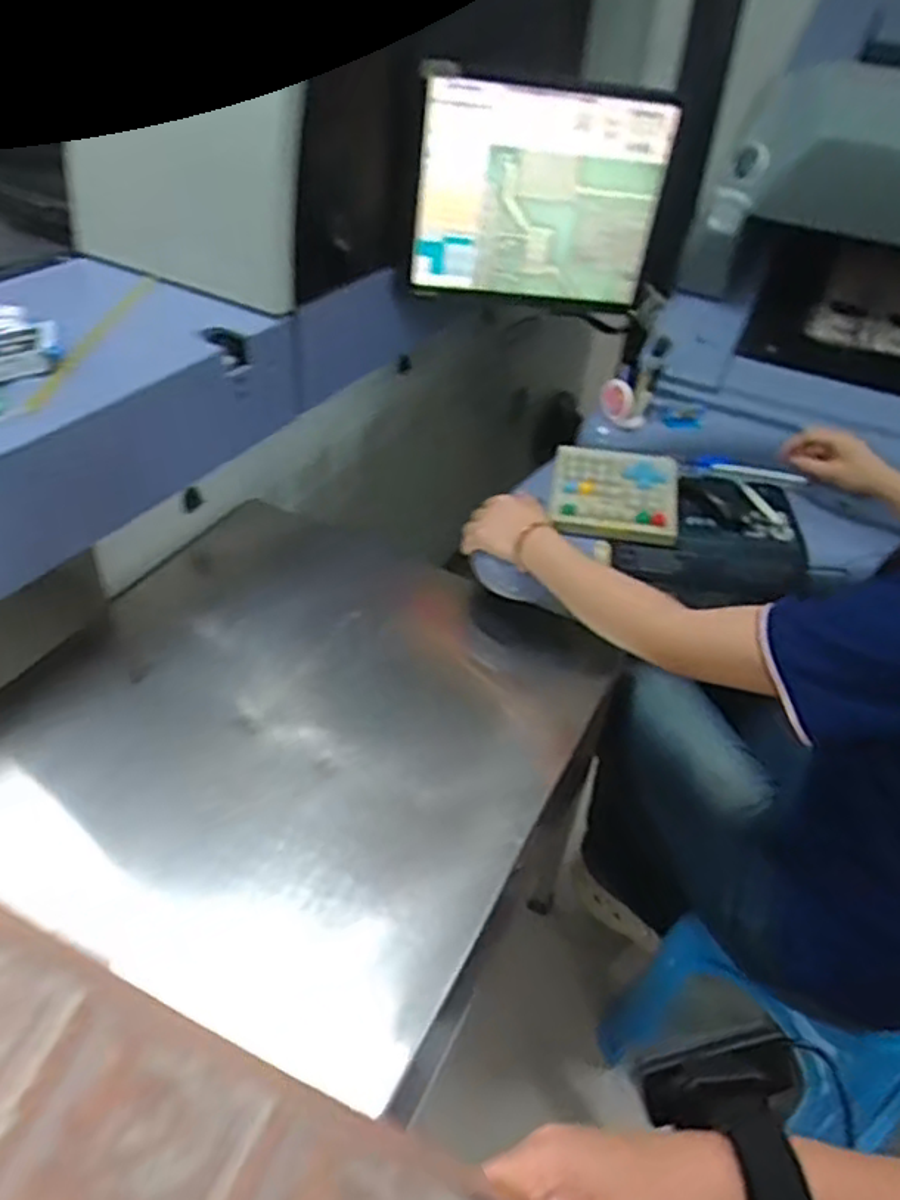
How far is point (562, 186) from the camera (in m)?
1.180
